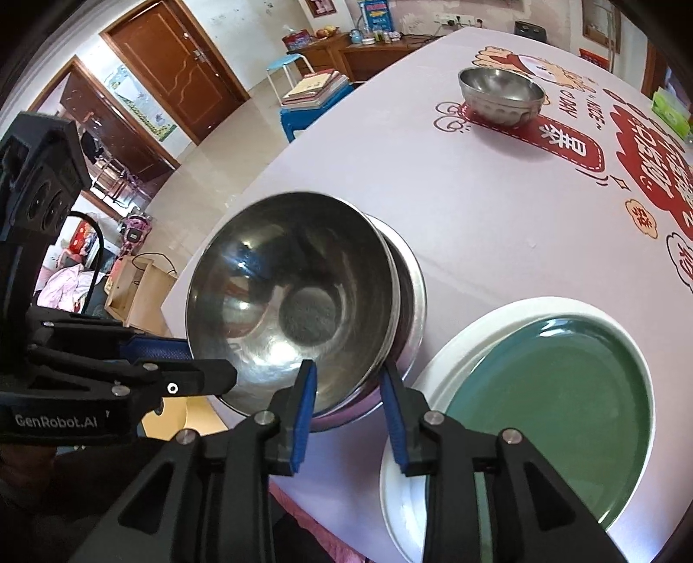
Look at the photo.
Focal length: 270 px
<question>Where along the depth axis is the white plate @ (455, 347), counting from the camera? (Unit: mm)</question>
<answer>roughly 158 millimetres</answer>
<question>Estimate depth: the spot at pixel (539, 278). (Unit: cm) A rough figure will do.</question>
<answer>roughly 17 centimetres</answer>
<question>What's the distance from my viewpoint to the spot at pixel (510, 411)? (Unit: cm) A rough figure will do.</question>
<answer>roughly 12 centimetres</answer>
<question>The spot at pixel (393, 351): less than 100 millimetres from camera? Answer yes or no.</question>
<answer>no</answer>
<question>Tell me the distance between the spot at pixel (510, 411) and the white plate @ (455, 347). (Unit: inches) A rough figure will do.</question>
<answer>roughly 2 inches</answer>
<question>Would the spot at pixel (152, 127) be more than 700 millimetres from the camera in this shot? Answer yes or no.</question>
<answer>yes</answer>
